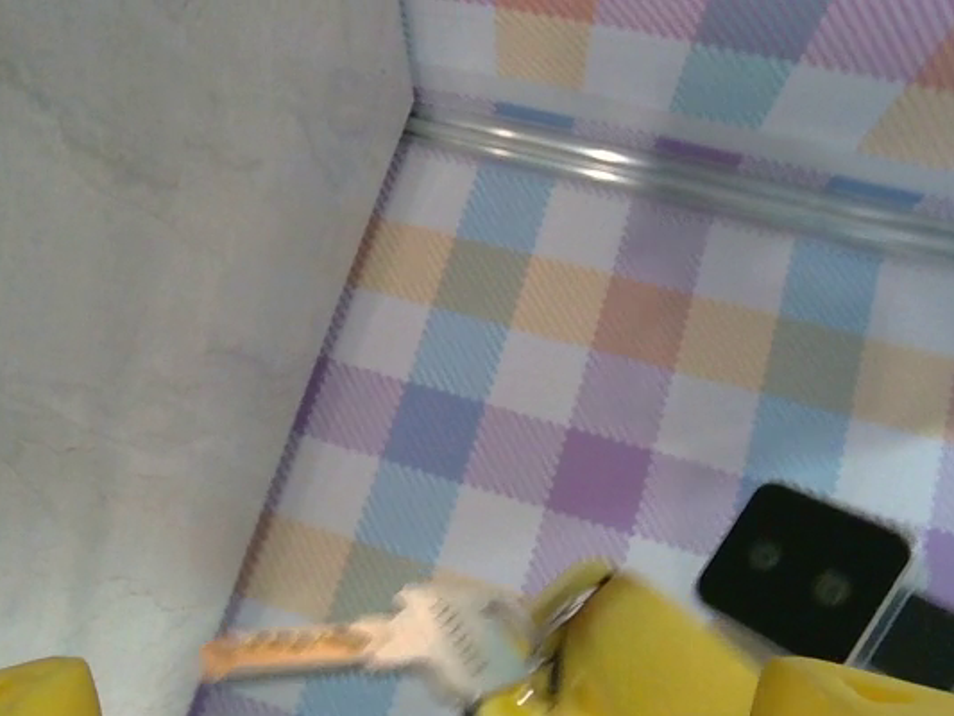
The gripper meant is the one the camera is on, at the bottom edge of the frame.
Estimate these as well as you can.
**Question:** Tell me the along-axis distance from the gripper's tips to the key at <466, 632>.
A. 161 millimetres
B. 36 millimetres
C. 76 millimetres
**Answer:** B

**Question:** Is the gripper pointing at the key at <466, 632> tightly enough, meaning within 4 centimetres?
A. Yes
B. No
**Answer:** A

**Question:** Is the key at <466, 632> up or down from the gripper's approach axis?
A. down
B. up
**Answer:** A

